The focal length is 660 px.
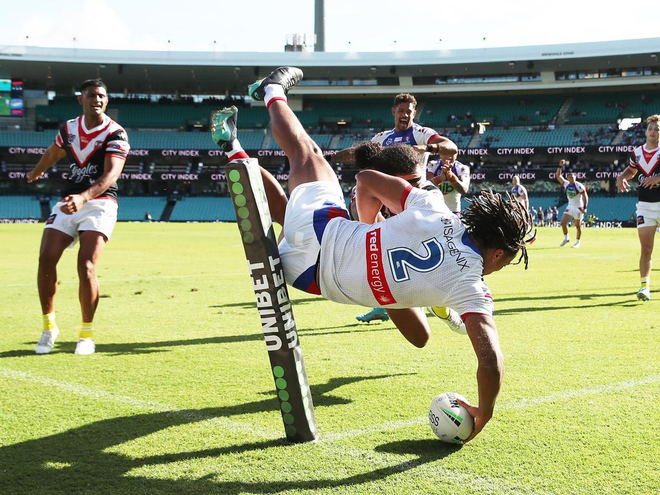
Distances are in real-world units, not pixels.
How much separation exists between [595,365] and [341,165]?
171 ft

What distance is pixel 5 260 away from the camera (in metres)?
15.2

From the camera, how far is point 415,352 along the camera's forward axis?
5594 mm

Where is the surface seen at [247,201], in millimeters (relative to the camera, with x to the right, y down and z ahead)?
(-440, -247, 3543)

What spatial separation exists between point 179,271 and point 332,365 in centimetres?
870

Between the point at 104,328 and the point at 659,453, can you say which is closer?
the point at 659,453

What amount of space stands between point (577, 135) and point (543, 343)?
2099 inches

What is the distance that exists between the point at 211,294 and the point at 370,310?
2.99 metres

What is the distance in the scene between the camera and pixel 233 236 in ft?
90.3

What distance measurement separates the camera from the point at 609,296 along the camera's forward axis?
9.34 m

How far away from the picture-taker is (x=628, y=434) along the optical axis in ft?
11.4

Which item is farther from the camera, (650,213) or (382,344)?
(650,213)

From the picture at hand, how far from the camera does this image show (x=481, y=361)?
10.1 feet

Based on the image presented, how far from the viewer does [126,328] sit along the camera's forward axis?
6871 millimetres

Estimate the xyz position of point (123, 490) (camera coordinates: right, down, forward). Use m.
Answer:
(-0.88, 1.04, 2.82)

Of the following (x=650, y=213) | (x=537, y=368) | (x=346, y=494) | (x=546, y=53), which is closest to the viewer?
(x=346, y=494)

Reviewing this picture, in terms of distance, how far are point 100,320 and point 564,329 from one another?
495 cm

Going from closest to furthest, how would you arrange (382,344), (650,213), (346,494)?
1. (346,494)
2. (382,344)
3. (650,213)

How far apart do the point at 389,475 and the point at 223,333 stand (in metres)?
3.87

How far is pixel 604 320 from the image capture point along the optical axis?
7188 mm

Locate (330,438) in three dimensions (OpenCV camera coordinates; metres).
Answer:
(0.00, 1.01, 3.50)

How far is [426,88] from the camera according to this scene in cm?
5953

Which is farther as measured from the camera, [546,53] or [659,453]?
[546,53]
